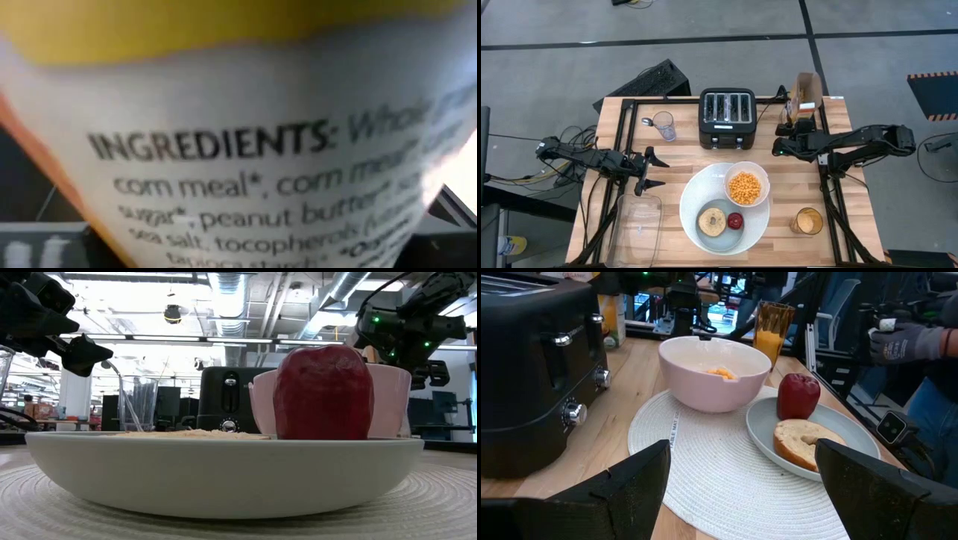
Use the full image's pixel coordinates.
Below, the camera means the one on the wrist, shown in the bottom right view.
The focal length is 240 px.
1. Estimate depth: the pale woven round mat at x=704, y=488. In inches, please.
10.7 inches
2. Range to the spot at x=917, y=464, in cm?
37.2 centimeters
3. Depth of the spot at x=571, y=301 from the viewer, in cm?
28.4 centimeters
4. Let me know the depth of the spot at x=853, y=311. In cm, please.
267.1 centimeters
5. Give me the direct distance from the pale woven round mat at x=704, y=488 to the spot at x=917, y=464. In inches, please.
13.4 inches
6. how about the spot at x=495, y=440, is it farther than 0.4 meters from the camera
no
